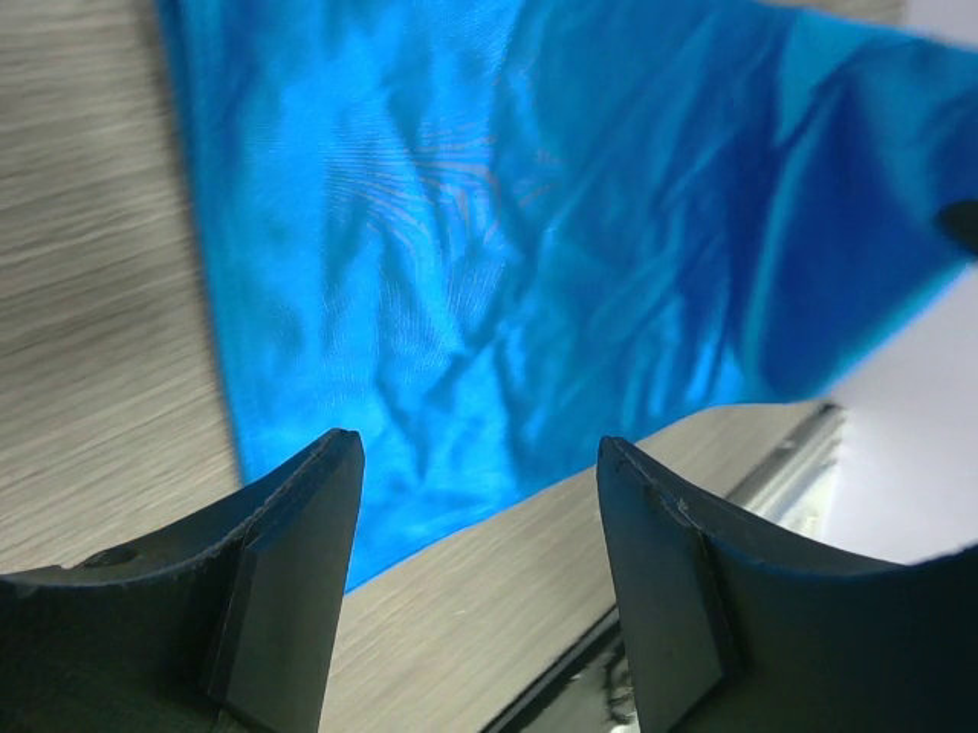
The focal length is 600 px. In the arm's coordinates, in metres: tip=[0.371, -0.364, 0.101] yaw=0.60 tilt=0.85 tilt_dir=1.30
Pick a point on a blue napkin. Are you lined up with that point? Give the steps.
Blue napkin: at (511, 232)
Where the gripper would land, going straight down: (322, 358)
Gap right in the picture ≈ 0.086 m
Gap up in the picture ≈ 0.034 m
Picture right, in the arm's axes = (cos(yaw), sin(yaw)) = (cos(0.60), sin(0.60)) = (0.825, 0.565)
Picture up, in the arm's axes = (-sin(yaw), cos(yaw)) = (-0.565, 0.825)
Move = gap right · picture right + gap up · picture up = 0.086 · (0.825, 0.565) + 0.034 · (-0.565, 0.825) = (0.052, 0.077) m
Target = tip + move = (0.371, -0.364) + (0.052, 0.077) = (0.423, -0.287) m
Length of the move = √(0.052² + 0.077²) = 0.093 m
Lined up (within 0.02 m)? 0.093 ≥ 0.02, so no
